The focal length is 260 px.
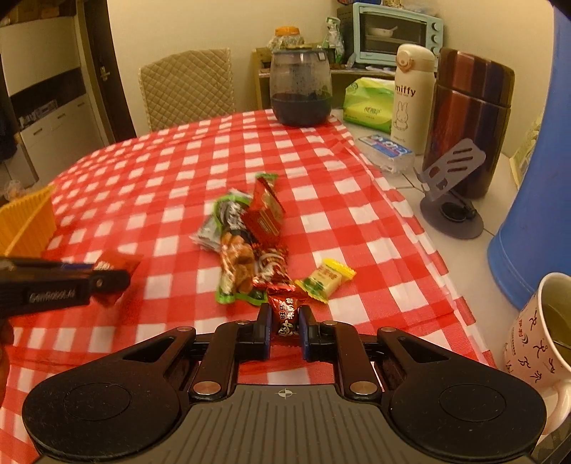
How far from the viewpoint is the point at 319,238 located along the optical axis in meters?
0.27

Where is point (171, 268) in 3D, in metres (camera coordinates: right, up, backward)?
(-0.114, -0.023, -0.254)

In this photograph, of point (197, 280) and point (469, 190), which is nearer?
point (197, 280)

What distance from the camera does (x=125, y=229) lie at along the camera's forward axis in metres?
0.31

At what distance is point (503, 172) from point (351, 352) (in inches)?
20.74

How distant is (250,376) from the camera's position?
17.3 centimetres

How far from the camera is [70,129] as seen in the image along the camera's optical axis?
1.90 metres

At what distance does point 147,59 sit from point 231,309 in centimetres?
148.2

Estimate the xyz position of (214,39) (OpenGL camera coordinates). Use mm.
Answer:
(-354, 1044, -1014)

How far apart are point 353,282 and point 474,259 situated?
145 mm

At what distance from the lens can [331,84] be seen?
0.46m

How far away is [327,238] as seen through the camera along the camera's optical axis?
269mm

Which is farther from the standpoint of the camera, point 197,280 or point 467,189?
point 467,189

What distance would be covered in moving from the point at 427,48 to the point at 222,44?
39.46 inches

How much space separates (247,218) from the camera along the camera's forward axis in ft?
0.79

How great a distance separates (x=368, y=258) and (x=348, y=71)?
3.238ft

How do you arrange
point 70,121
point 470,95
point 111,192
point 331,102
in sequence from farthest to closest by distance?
point 70,121 → point 331,102 → point 111,192 → point 470,95

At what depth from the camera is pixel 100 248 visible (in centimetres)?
28.6

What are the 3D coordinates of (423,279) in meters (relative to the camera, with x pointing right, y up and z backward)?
(0.127, -0.030, -0.220)

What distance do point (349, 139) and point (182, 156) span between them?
0.30 m

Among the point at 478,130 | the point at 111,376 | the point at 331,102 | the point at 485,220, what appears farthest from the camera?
the point at 331,102

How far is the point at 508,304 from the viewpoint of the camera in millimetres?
188
